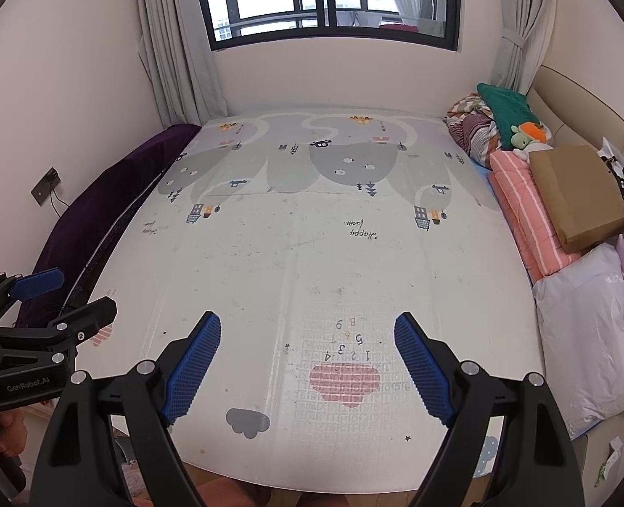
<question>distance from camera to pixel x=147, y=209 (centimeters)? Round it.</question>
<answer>Maybe 98 cm.</answer>
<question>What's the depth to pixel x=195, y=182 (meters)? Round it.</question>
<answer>That's 1.04 m.</answer>
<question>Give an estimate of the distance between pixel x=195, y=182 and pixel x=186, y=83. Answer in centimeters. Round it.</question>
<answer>80 cm</answer>
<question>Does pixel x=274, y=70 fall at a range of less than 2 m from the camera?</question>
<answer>yes</answer>
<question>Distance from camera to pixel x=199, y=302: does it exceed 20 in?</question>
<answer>yes</answer>
